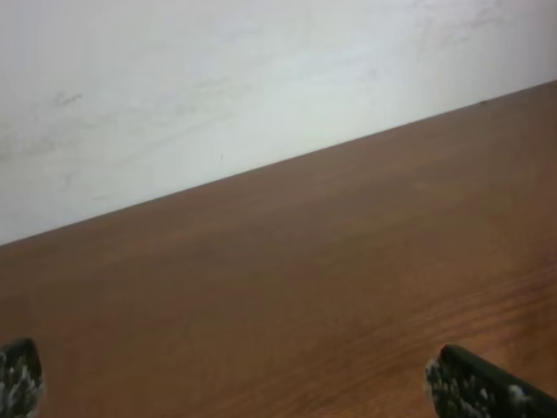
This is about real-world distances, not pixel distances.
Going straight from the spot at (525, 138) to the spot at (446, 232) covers 27 centimeters.
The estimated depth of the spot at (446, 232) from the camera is 43 centimeters.
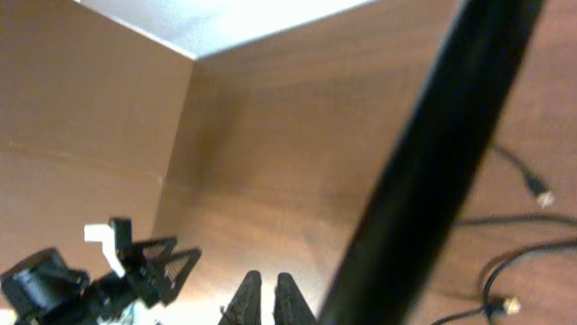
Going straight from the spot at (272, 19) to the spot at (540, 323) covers 73 centimeters.
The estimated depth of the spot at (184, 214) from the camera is 93 centimeters.
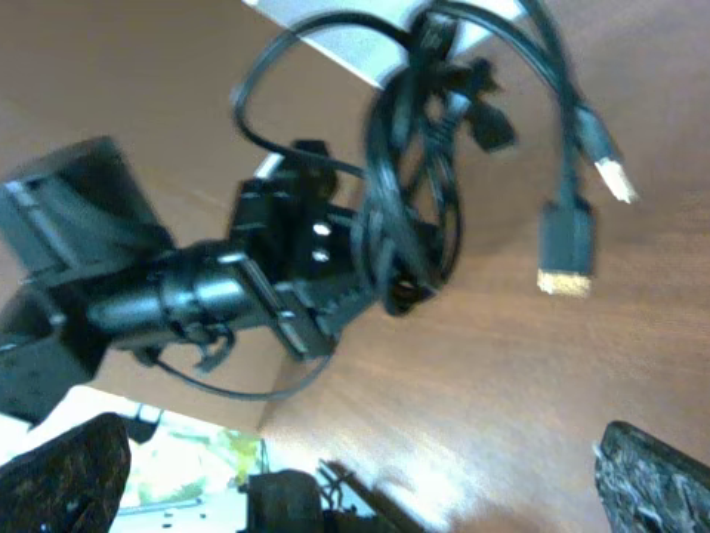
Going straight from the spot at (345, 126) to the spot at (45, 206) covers 90 centimeters.
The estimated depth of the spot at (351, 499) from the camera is 56 centimeters.
